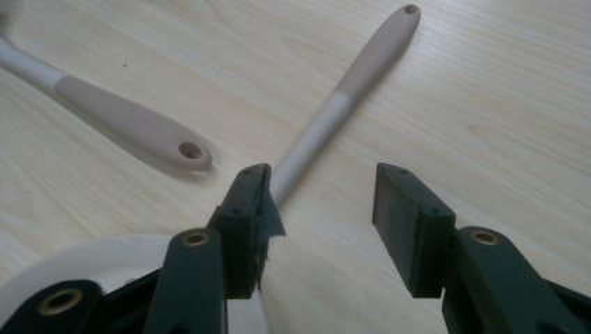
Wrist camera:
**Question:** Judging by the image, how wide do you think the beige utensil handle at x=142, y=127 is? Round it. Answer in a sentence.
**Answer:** The breadth of the beige utensil handle at x=142, y=127 is about 2 centimetres.

